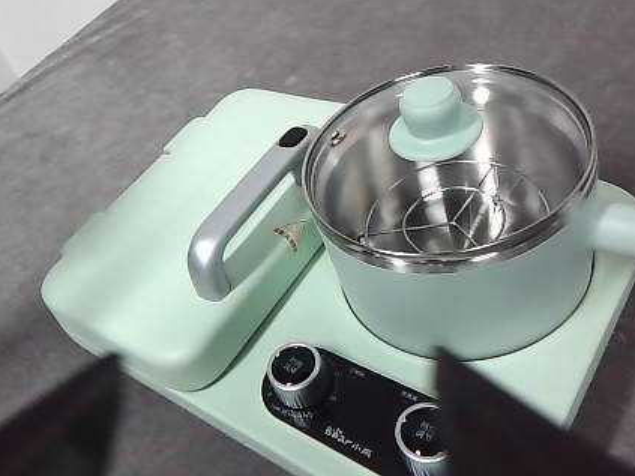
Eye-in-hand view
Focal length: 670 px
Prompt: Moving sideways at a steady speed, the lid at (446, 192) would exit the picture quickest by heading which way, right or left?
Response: Right

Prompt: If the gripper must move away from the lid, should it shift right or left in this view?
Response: Left

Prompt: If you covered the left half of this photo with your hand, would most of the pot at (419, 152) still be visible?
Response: Yes

